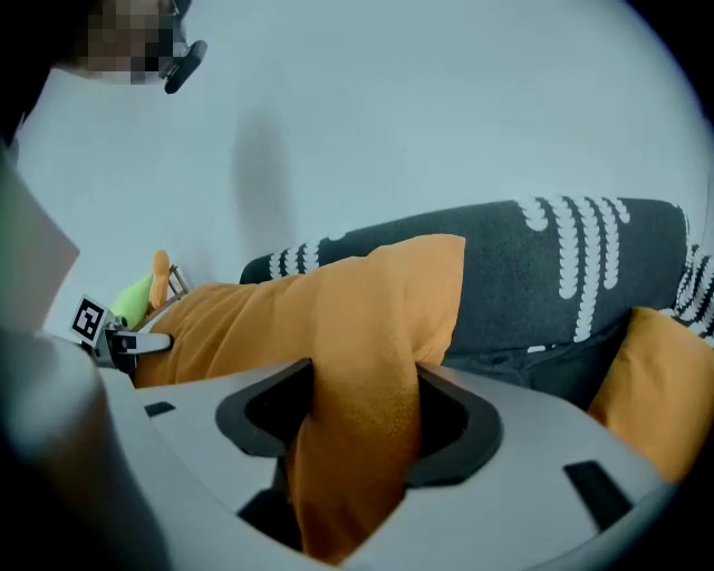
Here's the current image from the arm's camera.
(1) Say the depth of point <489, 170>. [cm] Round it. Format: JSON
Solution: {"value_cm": 22}
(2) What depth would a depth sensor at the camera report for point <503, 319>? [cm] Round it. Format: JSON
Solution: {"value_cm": 25}
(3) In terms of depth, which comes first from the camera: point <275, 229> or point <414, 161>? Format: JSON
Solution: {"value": "point <414, 161>"}
